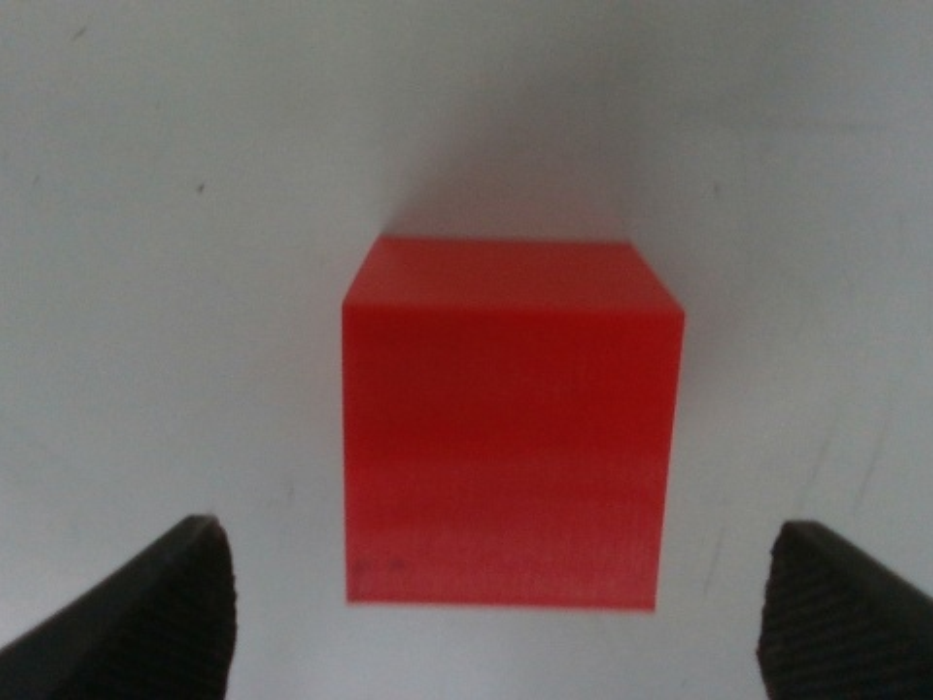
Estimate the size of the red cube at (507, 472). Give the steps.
Real size ≈ 6.4 cm
Opposite edges: (503, 603), (515, 242)
Size in the image = √((515 - 503)² + (603 - 242)²) = 361 px
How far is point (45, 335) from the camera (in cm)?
17.9
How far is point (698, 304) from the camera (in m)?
0.174
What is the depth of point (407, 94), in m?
0.163
